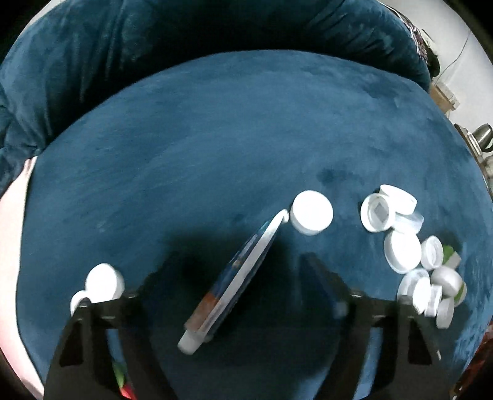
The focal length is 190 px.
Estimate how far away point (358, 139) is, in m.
0.182
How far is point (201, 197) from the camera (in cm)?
14.6
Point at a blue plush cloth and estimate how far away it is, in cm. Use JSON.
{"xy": [215, 138], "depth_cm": 17.2}
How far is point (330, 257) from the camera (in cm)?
12.6
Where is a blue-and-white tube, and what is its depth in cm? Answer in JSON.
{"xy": [237, 271], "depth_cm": 10.2}
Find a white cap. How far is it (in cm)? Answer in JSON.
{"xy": [313, 215], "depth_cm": 12.8}
